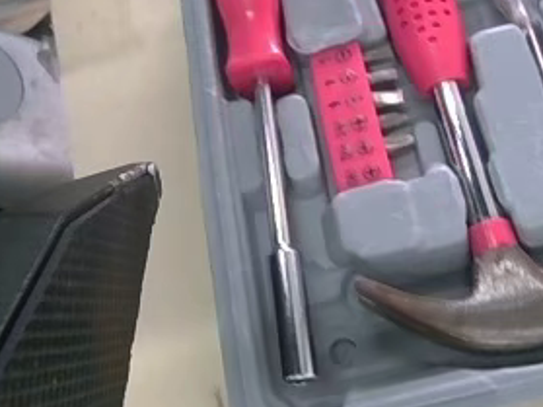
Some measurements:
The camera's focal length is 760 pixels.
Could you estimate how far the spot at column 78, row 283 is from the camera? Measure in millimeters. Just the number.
76
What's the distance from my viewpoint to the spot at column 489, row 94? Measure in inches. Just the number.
8.1
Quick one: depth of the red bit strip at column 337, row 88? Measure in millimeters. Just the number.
216
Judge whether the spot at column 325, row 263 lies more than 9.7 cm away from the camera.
Yes.
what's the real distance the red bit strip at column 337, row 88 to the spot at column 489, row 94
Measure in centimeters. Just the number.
4.3
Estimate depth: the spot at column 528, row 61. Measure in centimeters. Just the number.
20.7
